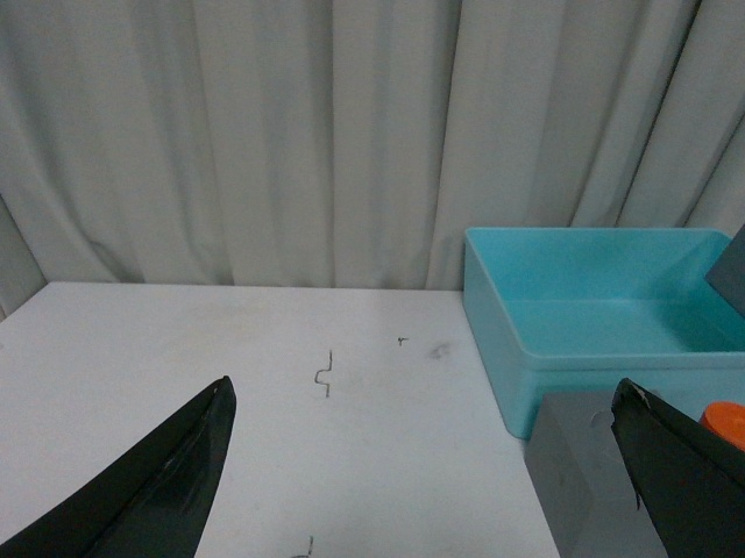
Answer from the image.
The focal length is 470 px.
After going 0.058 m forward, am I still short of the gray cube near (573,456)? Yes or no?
Yes

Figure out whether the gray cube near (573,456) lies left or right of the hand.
Right

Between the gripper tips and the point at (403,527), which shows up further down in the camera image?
The point at (403,527)

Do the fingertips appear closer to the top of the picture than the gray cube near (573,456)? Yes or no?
Yes

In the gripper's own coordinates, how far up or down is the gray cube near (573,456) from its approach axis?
Down: 0.175 m

